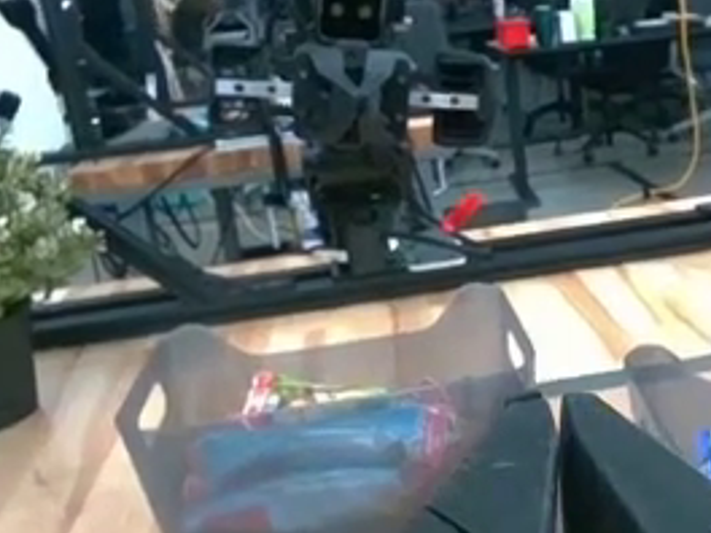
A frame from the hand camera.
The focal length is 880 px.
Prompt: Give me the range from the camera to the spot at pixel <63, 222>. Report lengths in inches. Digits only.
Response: 23.6

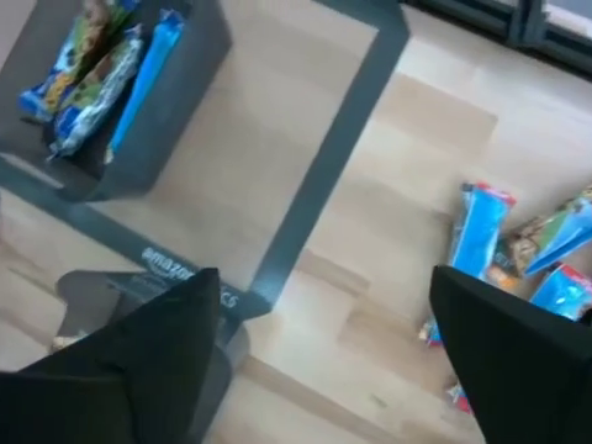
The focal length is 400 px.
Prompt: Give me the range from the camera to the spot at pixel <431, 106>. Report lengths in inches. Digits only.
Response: 12.6

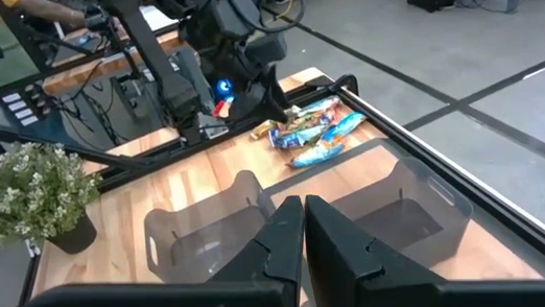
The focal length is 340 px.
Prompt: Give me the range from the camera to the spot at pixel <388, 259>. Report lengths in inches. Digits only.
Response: 2.6

